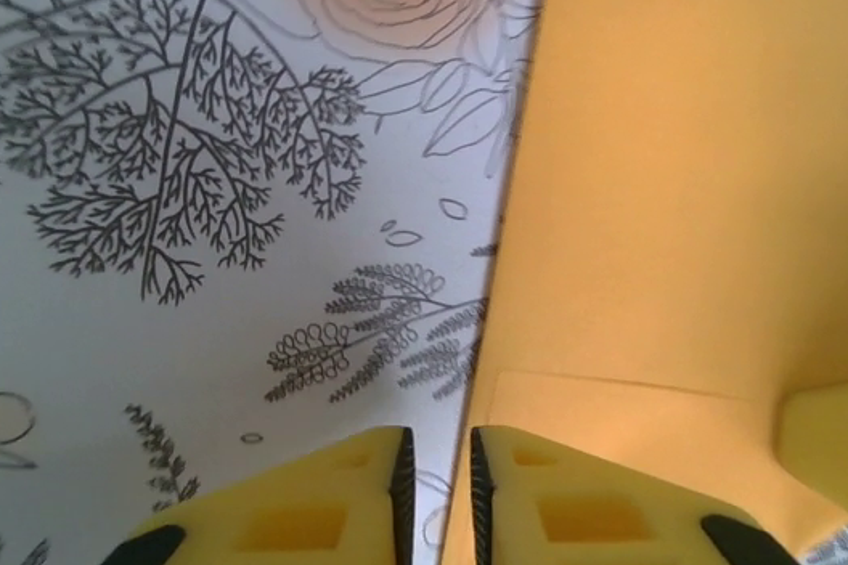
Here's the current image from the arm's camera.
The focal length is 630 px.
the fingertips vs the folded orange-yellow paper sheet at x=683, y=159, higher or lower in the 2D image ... Lower.
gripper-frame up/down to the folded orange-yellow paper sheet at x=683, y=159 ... 2.9 centimetres up.
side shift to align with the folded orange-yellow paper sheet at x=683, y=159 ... 4.9 centimetres right.
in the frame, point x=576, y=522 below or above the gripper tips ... Below.
